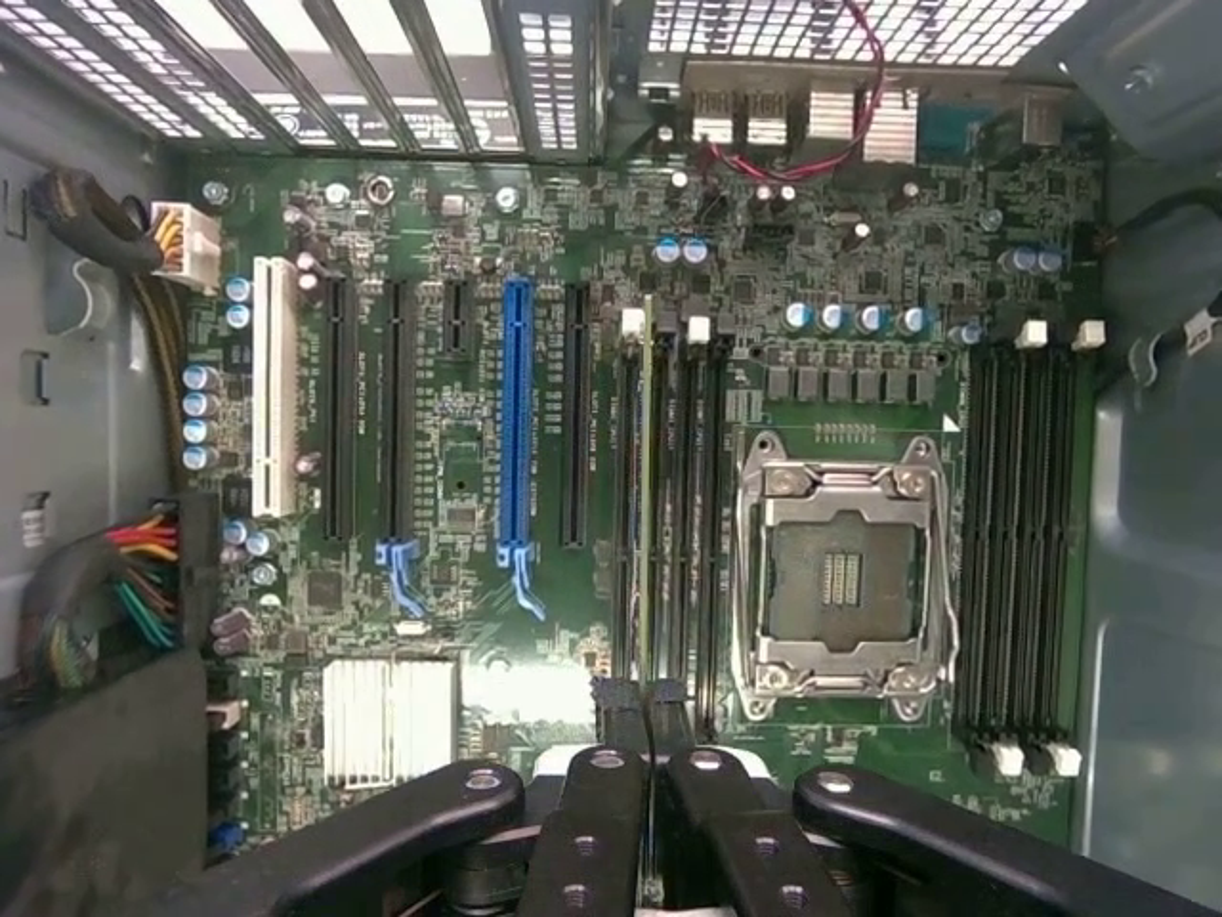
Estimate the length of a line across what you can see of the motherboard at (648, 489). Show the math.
Real size ≈ 31.1 cm
Edges: (214, 489), (1085, 491)
Size in the image = √((1085 - 214)² + (491 - 489)²) = 871 px
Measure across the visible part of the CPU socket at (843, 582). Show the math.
Real size ≈ 8.3 cm
Edges: (841, 696), (847, 463)
Size in the image = √((847 - 841)² + (696 - 463)²) = 233 px
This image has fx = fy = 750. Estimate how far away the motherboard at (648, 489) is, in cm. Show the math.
Depth = focal length · real size / size in the image = 750 · 31.1 / 871 = 26.8 cm
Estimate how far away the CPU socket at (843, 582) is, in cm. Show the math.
Depth = focal length · real size / size in the image = 750 · 8.3 / 233 = 26.7 cm
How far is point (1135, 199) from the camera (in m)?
0.25
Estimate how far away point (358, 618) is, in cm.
26.7
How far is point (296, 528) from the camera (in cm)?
26.5
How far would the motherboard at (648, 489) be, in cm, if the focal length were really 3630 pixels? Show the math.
Depth = focal length · real size / size in the image = 3630 · 31.1 / 871 = 129.6 cm
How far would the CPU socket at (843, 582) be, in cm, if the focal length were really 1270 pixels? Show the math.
Depth = focal length · real size / size in the image = 1270 · 8.3 / 233 = 45.2 cm
